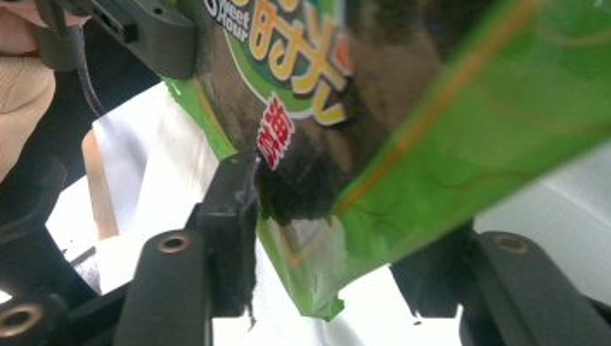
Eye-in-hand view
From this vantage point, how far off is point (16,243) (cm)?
The depth of point (16,243) is 38.0 cm.
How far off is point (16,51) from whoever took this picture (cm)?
The distance between the lens and point (16,51) is 18.7 cm.
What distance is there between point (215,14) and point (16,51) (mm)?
The direct distance between point (215,14) and point (16,51) works out to 159 mm.
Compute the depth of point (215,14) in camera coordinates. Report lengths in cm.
The estimated depth of point (215,14) from the camera is 9.6 cm.
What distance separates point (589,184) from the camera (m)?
In this image, the depth of point (589,184) is roughly 0.165 m.
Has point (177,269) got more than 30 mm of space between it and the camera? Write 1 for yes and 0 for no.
1
